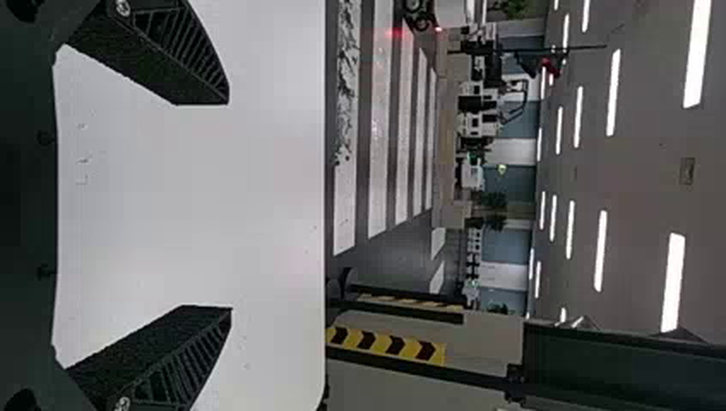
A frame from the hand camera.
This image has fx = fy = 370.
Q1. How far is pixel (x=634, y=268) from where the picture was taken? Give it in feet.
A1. 14.3 ft.

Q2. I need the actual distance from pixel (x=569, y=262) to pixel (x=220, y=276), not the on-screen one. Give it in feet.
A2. 27.8 ft.

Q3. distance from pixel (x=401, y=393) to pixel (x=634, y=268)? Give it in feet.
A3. 11.9 ft.

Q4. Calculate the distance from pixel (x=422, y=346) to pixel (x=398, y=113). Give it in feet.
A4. 8.3 ft.

